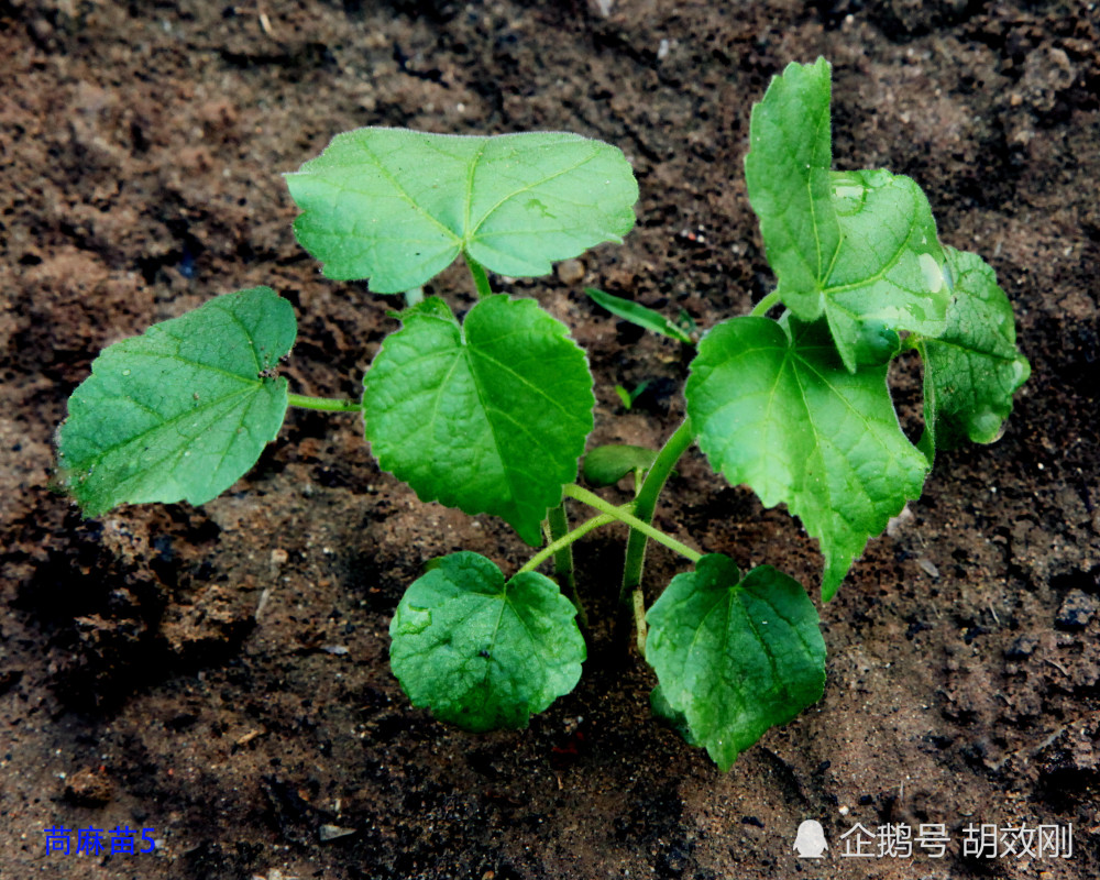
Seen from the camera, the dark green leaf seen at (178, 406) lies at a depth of 18.3cm.
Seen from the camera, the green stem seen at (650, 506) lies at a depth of 19.7cm.
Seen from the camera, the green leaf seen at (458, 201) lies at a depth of 18.1cm.
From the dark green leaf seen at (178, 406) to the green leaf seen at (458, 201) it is 5.0cm.
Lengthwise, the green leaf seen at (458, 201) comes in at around 4.7cm.
